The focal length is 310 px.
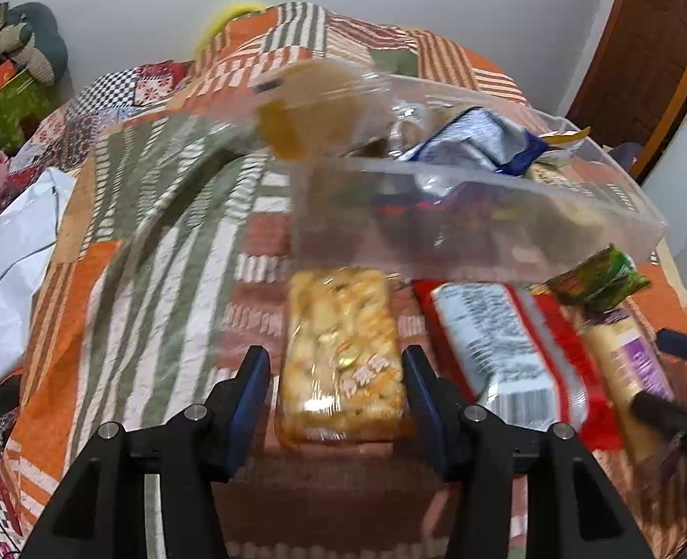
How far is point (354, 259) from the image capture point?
156mm

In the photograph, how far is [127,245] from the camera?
0.516 ft

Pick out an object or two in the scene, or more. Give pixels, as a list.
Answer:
- clear bin (462, 229)

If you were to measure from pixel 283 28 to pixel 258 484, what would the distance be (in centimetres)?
59.8

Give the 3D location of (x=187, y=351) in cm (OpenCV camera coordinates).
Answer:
(-7.6, 3.6, 13.7)

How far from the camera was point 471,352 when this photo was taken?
0.113 metres

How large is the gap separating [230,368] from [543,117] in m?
0.319

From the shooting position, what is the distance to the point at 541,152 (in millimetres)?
125

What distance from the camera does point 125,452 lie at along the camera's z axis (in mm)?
57

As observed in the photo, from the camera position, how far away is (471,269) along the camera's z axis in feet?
0.529

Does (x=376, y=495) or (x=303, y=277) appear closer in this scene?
(x=376, y=495)

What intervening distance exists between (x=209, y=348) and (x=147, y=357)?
0.037 m

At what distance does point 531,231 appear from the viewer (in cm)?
13.5

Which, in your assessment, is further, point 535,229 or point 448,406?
point 535,229

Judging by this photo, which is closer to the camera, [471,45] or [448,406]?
[448,406]

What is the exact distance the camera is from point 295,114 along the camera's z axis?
0.269ft

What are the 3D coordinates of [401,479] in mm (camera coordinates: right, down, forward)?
(24, 81, 106)

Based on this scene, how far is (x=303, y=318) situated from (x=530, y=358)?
94 mm
